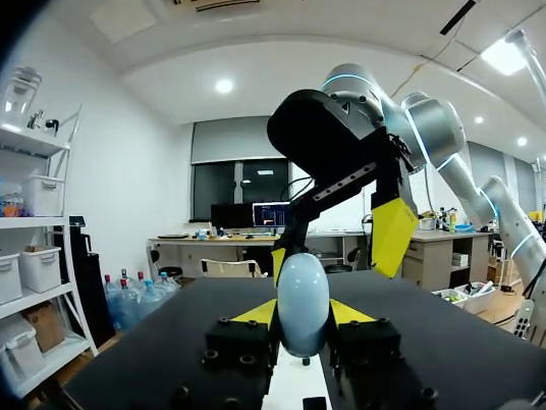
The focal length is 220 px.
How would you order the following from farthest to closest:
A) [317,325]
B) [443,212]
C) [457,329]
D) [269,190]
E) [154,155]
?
[269,190], [154,155], [443,212], [457,329], [317,325]

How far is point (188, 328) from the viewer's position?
33.5 centimetres

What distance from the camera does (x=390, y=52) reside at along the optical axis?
1391 mm

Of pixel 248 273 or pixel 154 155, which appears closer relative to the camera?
pixel 248 273

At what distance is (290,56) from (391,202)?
7.030 feet

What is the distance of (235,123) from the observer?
317.3 centimetres

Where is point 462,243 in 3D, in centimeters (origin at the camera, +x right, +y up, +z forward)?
(194.6, -36.4, 154.5)

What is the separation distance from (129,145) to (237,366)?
8.786 ft

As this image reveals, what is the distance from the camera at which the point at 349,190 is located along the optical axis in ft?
0.615

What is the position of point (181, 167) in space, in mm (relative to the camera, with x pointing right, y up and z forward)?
(-1446, 595, 3142)

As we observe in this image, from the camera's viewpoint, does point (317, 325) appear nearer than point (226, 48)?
Yes

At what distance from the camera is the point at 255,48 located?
157.1 cm

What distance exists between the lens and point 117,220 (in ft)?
5.996

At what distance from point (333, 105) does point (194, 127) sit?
140.07 inches

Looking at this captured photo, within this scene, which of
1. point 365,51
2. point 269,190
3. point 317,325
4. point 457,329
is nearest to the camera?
point 317,325

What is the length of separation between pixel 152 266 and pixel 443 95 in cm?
415.6

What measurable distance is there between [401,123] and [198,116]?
3218 mm

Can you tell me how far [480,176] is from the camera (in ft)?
8.562

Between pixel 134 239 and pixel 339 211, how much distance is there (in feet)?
8.739

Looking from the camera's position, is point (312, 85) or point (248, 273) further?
point (312, 85)

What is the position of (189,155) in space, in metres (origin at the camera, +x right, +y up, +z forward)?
(-1.327, 0.788, 3.171)

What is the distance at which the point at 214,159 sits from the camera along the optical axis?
3170 mm

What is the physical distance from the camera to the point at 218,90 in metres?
2.270
